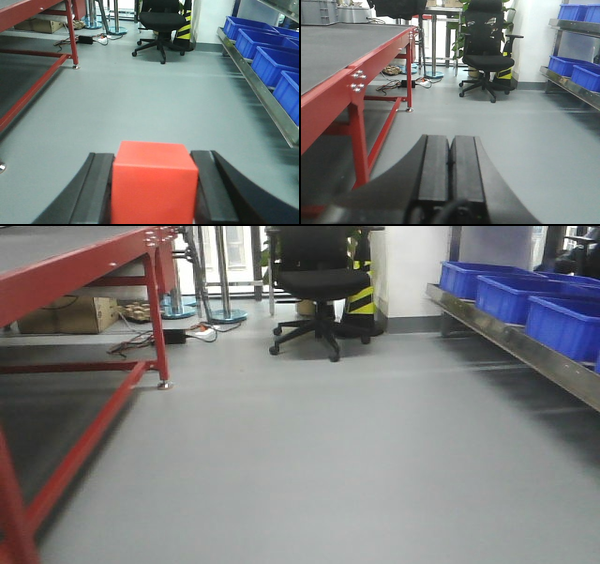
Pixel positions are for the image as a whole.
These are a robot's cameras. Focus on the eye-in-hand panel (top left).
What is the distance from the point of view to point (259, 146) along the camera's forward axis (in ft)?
5.13

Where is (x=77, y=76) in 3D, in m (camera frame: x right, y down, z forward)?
(-0.692, -0.255, 2.228)

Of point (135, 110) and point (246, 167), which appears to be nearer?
point (246, 167)

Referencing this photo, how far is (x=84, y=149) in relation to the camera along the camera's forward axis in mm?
1469

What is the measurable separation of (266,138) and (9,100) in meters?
1.97

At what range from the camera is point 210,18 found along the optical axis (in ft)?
8.90

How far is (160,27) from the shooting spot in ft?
7.68

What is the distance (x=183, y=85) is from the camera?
7.192 ft

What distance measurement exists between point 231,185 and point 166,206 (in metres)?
0.03

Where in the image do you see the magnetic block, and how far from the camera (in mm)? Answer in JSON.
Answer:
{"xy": [153, 186], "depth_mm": 91}

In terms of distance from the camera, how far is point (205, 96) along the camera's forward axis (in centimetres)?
205.1

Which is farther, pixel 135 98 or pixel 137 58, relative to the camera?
pixel 137 58

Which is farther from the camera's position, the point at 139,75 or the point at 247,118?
the point at 139,75

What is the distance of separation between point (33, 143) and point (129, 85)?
0.96 m

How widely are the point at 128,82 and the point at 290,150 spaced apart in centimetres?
139.6

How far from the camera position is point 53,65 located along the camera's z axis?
2064 mm

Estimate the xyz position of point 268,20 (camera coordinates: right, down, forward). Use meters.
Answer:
(1.324, -0.935, 2.613)

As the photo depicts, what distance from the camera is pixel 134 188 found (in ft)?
0.30
